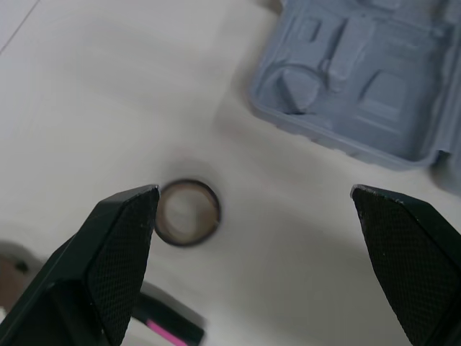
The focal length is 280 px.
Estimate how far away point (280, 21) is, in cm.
19.6
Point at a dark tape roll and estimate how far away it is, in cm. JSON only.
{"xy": [210, 220], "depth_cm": 17.8}
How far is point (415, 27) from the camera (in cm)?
20.1
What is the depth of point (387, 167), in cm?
17.7
